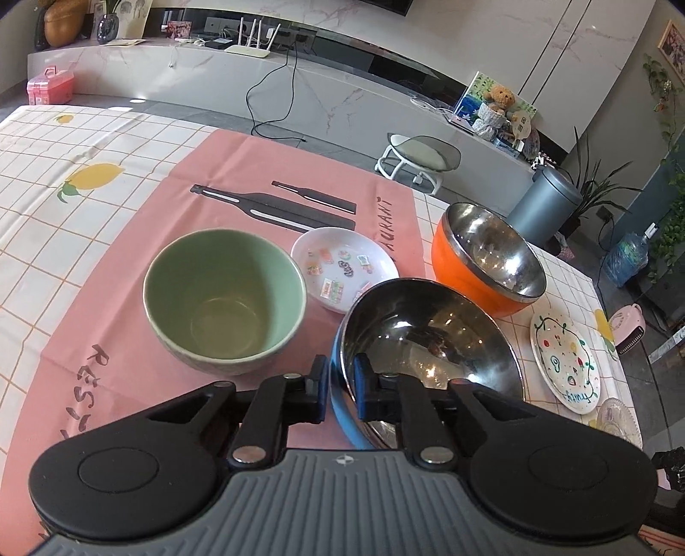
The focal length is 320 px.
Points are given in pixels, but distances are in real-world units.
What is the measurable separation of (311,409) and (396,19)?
1.593 metres

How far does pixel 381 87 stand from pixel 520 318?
4.361 ft

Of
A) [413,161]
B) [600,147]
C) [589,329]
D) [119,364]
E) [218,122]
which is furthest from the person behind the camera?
[600,147]

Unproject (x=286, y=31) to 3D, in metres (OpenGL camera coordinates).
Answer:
(-0.266, 1.179, -1.116)

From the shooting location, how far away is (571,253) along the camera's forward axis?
1403 mm

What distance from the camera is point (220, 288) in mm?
207

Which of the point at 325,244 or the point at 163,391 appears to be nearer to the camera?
the point at 163,391

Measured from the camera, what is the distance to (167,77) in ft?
3.589

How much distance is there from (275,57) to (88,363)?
4.610 feet

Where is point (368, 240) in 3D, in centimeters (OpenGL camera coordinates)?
(2.4, 4.3, -29.9)

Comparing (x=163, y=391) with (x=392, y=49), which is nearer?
(x=163, y=391)

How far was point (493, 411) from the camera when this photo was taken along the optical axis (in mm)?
82

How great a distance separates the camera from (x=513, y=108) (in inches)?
49.11

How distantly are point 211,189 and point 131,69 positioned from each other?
4.973 ft

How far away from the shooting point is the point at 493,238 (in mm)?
308

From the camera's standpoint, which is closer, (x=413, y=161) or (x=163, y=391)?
(x=163, y=391)

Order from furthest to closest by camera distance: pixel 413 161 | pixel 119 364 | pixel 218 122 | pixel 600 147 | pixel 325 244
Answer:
pixel 600 147 > pixel 218 122 > pixel 413 161 > pixel 325 244 > pixel 119 364

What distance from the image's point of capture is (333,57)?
4.090 ft

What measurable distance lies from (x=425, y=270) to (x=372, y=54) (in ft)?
4.608

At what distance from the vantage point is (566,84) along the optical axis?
1102 millimetres

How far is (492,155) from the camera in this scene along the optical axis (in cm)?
127.0

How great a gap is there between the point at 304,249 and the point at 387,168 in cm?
103.4

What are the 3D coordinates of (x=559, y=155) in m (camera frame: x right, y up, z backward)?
(1.235, 0.749, -1.409)
